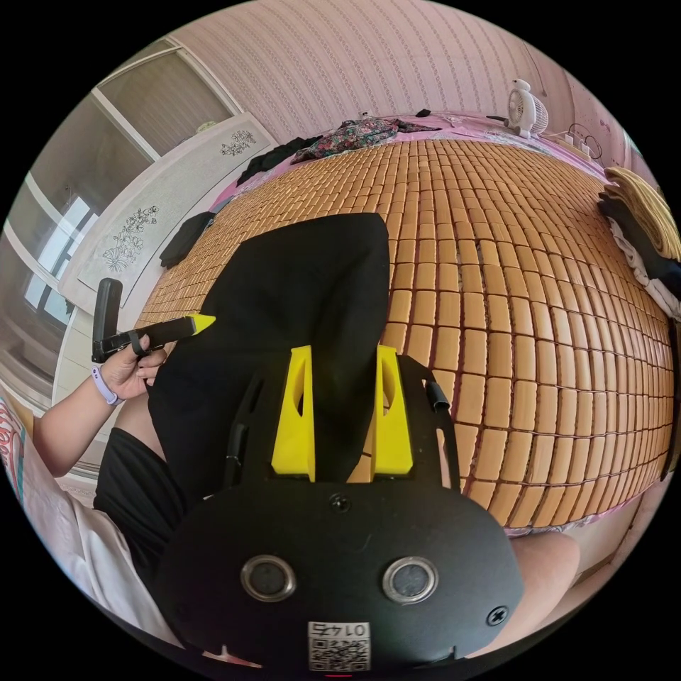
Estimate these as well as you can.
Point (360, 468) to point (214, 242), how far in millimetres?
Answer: 724 millimetres.
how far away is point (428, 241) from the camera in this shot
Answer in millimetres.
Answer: 208 millimetres.
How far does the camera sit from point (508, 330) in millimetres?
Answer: 138 millimetres.
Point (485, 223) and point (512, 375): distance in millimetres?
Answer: 197 millimetres.
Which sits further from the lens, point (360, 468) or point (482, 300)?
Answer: Point (482, 300).
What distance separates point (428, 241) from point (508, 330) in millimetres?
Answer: 139 millimetres.
